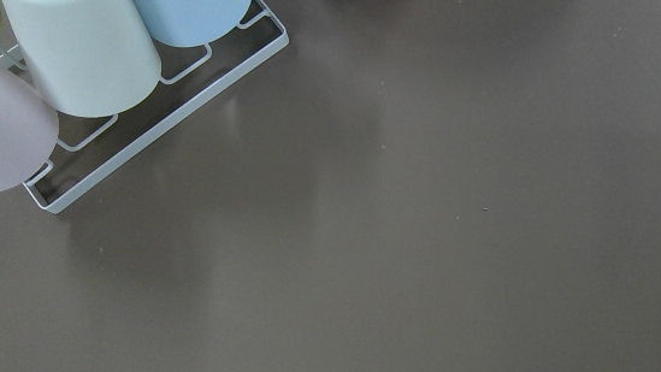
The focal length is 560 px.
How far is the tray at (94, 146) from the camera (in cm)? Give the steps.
Real span ≈ 22.9 cm
Edges: (26, 187), (268, 9)
Span in pixels = √((268 - 26)² + (187 - 9)²) = 300 px
Depth = focal length × real span / span in pixels = 560 × 22.9 / 300 = 42.7 cm
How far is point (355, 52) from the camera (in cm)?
44.6
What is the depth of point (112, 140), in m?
0.432
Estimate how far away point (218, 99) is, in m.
0.439
